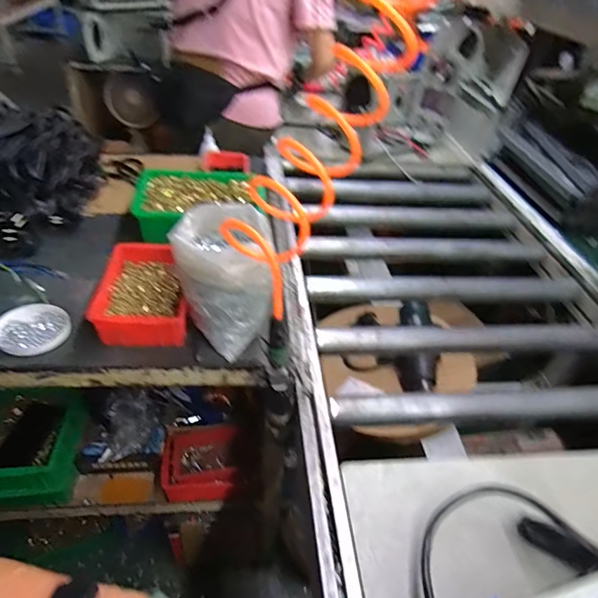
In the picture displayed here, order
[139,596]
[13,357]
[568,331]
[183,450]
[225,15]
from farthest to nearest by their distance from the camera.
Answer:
1. [225,15]
2. [183,450]
3. [568,331]
4. [13,357]
5. [139,596]

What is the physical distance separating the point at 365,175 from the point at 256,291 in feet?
2.971

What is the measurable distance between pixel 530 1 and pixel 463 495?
1.312m

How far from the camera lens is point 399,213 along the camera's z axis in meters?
1.187

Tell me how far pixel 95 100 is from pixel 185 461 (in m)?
1.812

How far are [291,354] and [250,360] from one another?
2.74 inches

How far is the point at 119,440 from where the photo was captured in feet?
2.808

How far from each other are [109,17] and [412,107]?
1264mm

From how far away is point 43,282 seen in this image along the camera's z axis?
0.723 meters

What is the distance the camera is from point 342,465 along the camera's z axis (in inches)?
20.79

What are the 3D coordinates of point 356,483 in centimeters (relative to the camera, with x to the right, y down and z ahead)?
(7.2, 23.2, 51.2)

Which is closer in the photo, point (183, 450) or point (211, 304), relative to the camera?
point (211, 304)

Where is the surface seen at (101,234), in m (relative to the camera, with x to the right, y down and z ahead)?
(-0.411, -0.127, 0.903)

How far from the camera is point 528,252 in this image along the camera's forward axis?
1.069 meters

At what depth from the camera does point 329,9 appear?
1274 millimetres

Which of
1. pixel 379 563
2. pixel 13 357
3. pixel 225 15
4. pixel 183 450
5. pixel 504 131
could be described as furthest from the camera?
pixel 504 131

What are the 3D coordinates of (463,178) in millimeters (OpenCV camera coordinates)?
(519, -367, 1430)

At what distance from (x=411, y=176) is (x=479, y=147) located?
0.752 feet

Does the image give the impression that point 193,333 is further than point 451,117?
No

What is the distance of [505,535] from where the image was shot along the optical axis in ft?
1.576

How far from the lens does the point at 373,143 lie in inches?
53.26

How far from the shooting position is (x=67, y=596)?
11.99 inches

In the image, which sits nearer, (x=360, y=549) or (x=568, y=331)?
(x=360, y=549)
